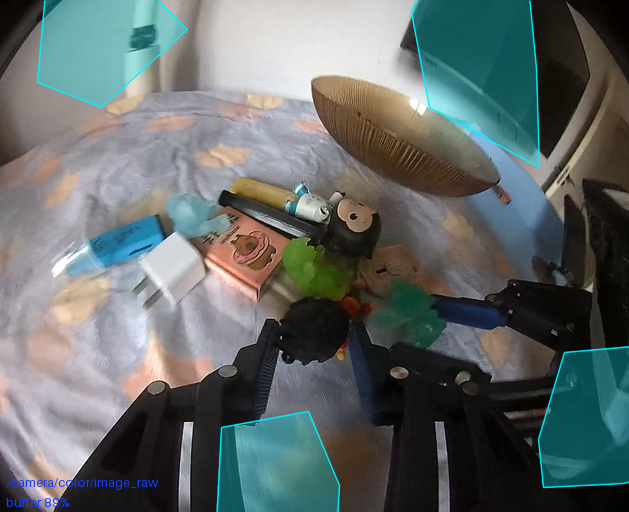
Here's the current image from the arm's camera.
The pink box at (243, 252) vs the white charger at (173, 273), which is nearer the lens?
the white charger

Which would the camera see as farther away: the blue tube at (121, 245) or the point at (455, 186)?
the point at (455, 186)

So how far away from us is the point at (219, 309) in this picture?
0.130 metres

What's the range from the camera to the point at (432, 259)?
0.198 metres

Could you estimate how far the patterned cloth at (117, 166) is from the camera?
0.158 metres

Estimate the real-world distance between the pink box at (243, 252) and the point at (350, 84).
0.325 metres

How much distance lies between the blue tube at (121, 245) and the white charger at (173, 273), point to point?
0.055 metres

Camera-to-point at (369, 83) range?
0.313 metres

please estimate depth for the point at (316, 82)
0.239 metres

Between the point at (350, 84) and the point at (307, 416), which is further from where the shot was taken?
the point at (350, 84)

